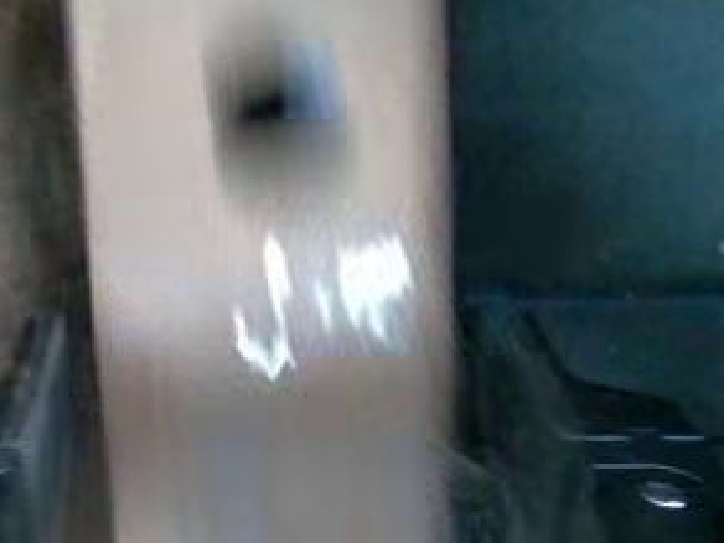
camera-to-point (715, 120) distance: 0.333 m
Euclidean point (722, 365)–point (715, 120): 0.072 m
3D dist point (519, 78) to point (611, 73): 0.026 m
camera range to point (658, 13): 0.329 m
